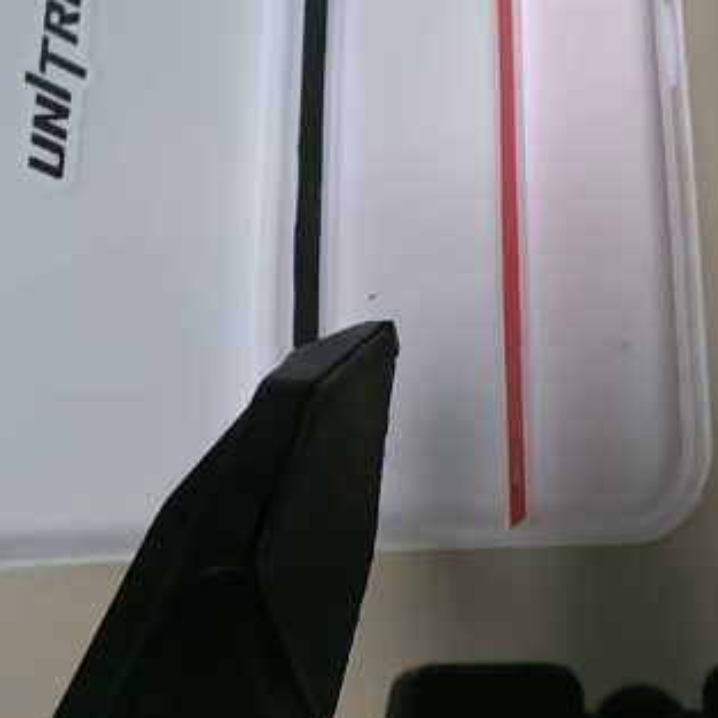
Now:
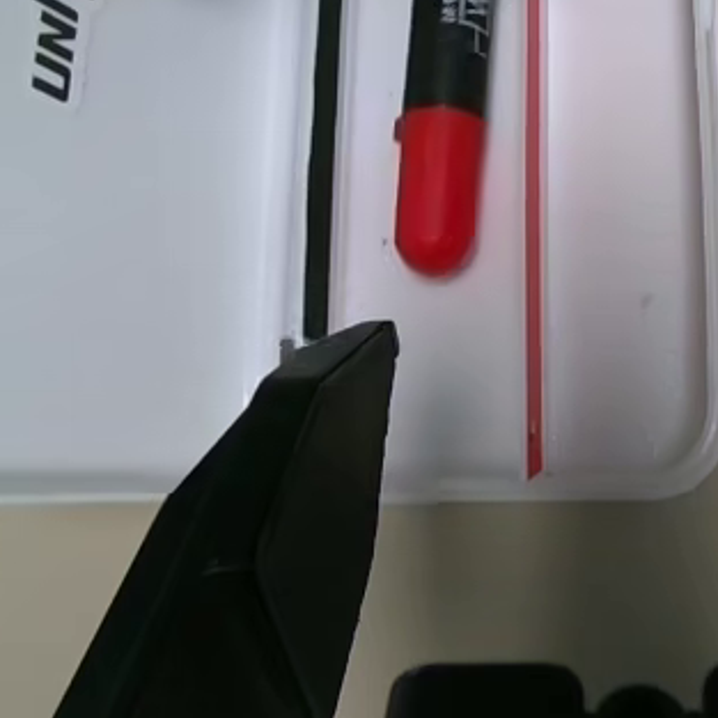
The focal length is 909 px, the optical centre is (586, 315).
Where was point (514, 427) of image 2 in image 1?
[499, 475]
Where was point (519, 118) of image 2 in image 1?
[496, 174]
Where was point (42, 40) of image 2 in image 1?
[37, 121]
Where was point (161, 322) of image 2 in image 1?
[155, 385]
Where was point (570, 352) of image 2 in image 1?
[550, 400]
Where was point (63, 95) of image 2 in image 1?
[57, 172]
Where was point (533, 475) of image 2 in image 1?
[517, 523]
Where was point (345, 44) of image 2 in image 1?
[328, 108]
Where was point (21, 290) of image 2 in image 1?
[20, 360]
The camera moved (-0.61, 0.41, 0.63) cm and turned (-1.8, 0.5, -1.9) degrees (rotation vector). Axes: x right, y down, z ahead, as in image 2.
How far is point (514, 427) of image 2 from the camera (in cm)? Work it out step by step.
In image 1: (499, 475)
Lens distortion: small
With the camera's turn undone = (499, 475) rotated by (1.8, -0.5, 1.9) degrees = (487, 443)
Shift in x = 487 - 514 = -27 px
Pixels from centre = 487 - 586 = -99 px
Depth = (focal length * move right - pixels from centre * move ahead) / shift = (909 * (-0.61) - (-99) * 0.63) / (-27) = (-554.49 - (-62.37)) / (-27) = -492.12 / (-27) = 18.2 cm
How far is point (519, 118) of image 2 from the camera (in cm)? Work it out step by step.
In image 1: (496, 174)
Lens distortion: small
With the camera's turn undone = (496, 174) rotated by (1.8, -0.5, 1.9) degrees = (493, 141)
Shift in x = 493 - 519 = -26 px
Pixels from centre = 493 - 586 = -93 px
Depth = (focal length * move right - pixels from centre * move ahead) / shift = (909 * (-0.61) - (-93) * 0.63) / (-26) = (-554.49 - (-58.59)) / (-26) = -495.9 / (-26) = 19.1 cm
